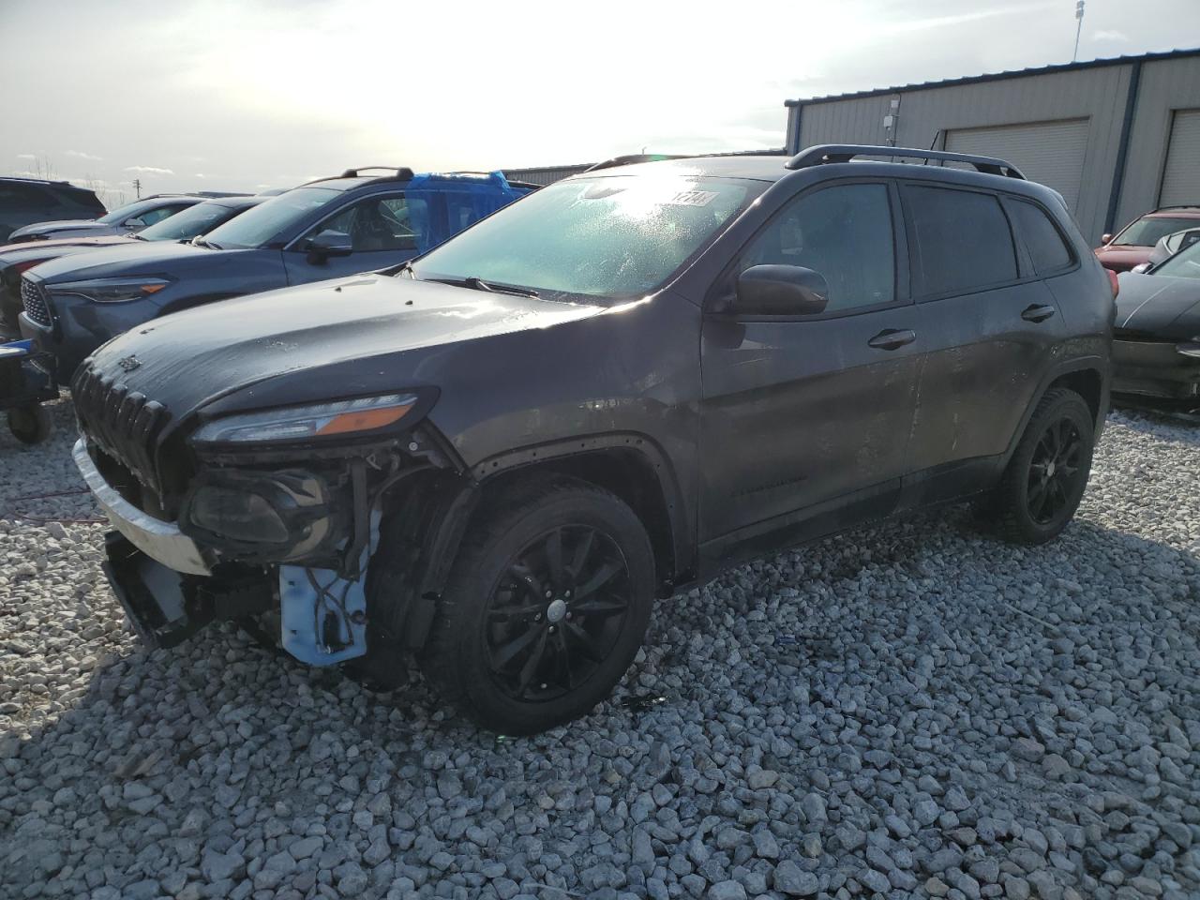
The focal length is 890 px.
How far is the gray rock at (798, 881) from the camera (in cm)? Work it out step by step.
Edges: (772, 880), (818, 880)
Actual size ~ 12.1 cm
Size in pixels = 818 - 772 = 46 px
Distance = focal length * actual size / size in pixels = 890 * 12.1 / 46 = 234.1 cm
